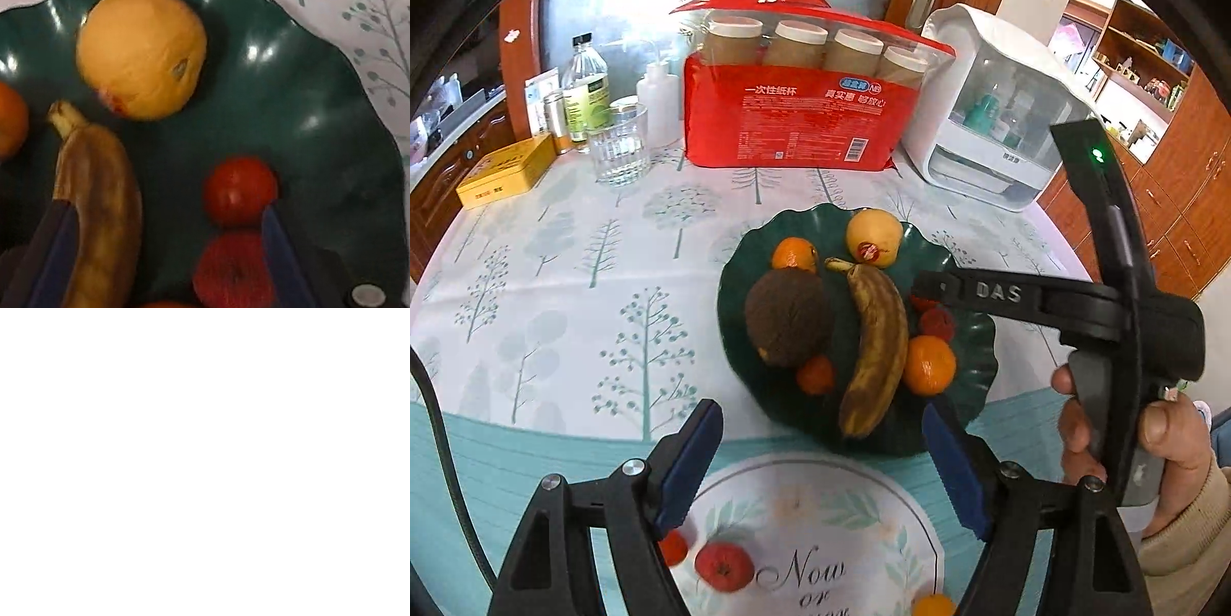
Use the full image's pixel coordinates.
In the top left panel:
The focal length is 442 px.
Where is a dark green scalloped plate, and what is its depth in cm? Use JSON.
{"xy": [334, 118], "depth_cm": 16.8}
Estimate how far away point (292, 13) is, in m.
0.219
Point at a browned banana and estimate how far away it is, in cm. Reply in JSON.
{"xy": [100, 219], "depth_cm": 14.9}
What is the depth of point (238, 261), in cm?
14.3
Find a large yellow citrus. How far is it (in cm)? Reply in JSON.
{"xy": [144, 60], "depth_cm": 16.8}
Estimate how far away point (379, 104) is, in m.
0.188
